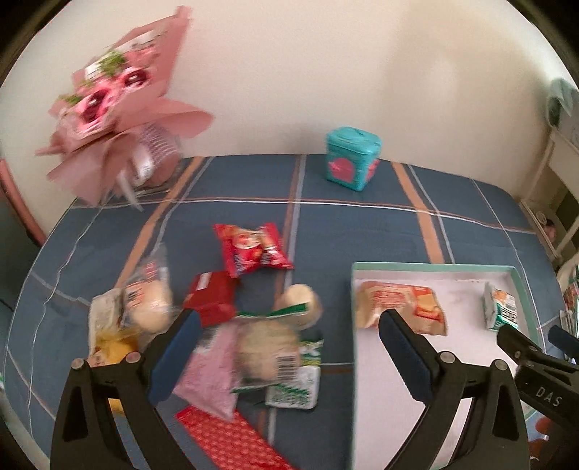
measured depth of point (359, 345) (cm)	19.7
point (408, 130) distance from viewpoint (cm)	35.8
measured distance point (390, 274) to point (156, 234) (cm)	32.5
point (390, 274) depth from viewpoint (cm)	23.0
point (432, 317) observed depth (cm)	17.3
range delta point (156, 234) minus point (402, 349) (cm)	21.7
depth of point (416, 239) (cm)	27.7
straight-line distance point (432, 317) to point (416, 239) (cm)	13.8
